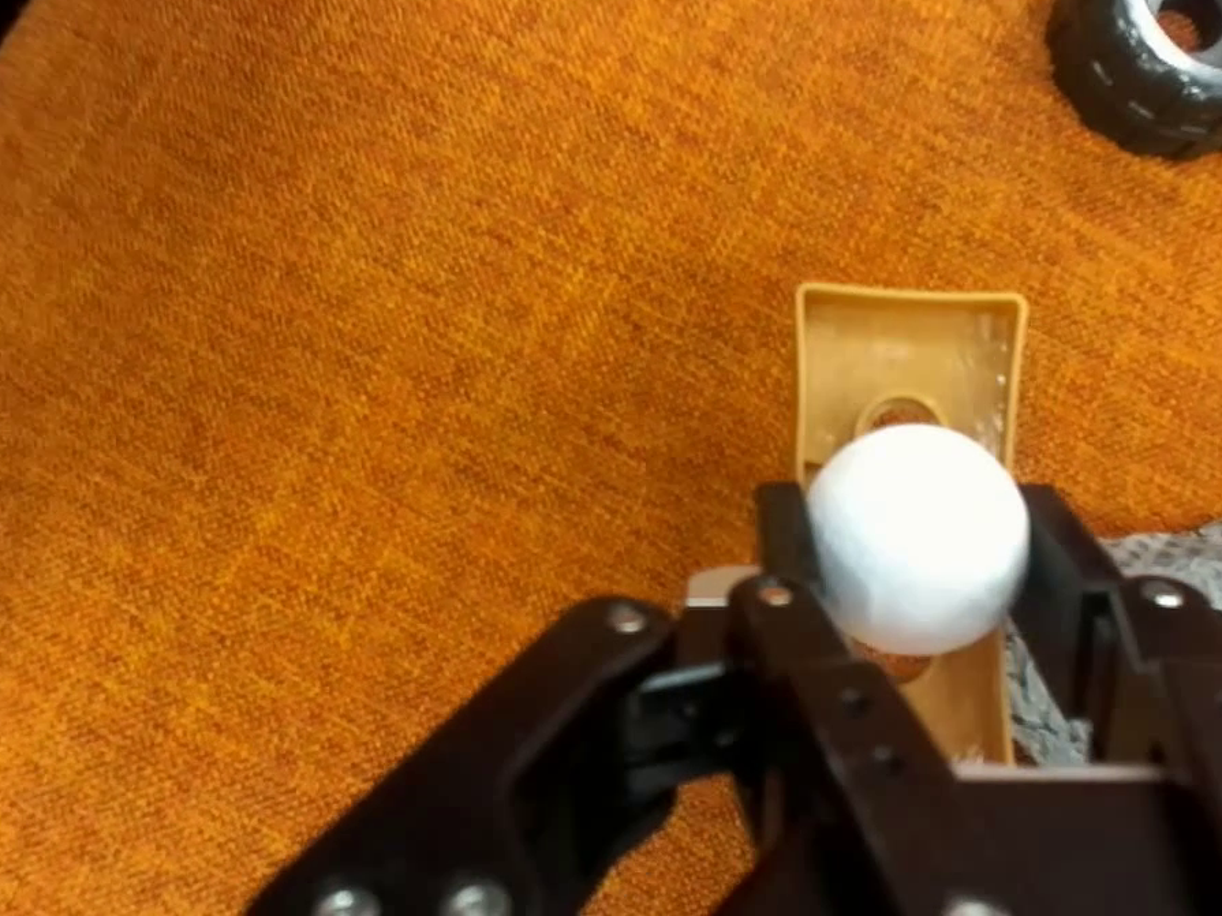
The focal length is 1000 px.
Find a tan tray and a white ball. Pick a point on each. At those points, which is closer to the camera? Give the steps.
Tan tray: at (912, 354), depth ≈ 18.9 cm
White ball: at (912, 497), depth ≈ 15.0 cm
Compare the depths: 15.0 < 18.9
Closer: white ball
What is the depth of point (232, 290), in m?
0.23
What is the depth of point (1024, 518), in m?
0.15
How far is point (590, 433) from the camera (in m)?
0.23
